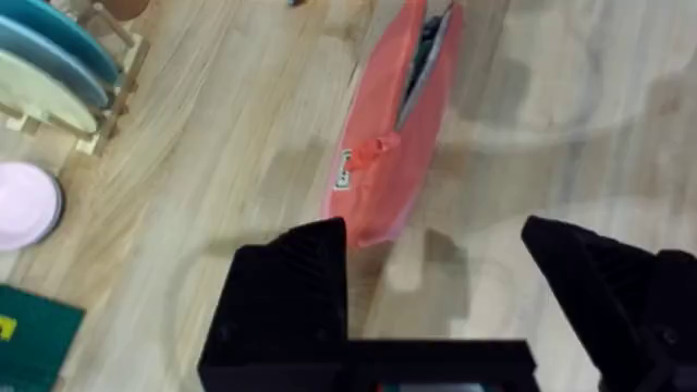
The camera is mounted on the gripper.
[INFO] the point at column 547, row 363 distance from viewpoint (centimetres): 37.1
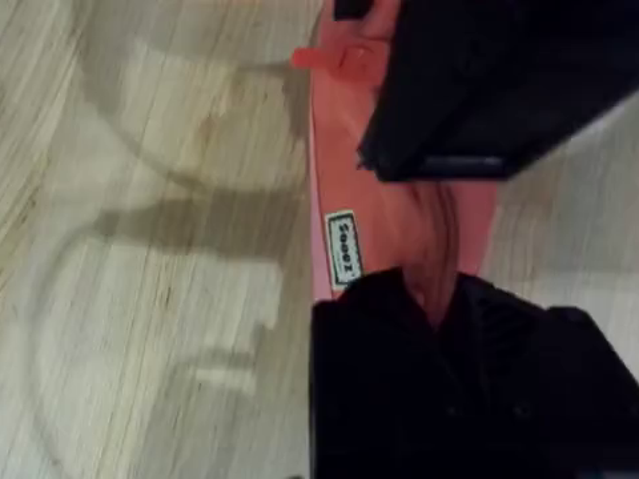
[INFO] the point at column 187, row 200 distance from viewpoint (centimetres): 25.9
